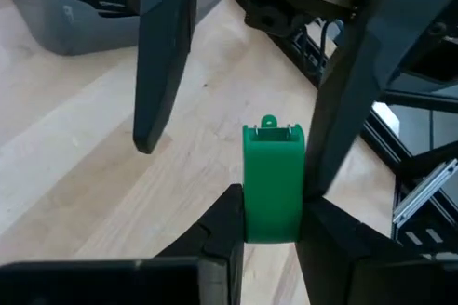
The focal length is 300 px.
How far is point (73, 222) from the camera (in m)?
0.233
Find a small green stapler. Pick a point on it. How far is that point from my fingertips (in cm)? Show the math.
Where the fingertips would meet: pixel (266, 195), depth: about 11.0 cm
Small green stapler: pixel (271, 188), depth: about 8.7 cm
Forward = object depth - fingertip depth = 8.7 - 11.0 = -2.3 cm
Right of the fingertips: about -0.1 cm
Down from the fingertips: about -0.6 cm
Total distance = sqrt(forward^2 + right^2 + down^2) = sqrt((-2.3)^2 + (-0.1)^2 + (-0.6)^2) = 2.4 cm
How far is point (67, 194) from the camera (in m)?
0.238
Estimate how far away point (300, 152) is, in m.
0.085
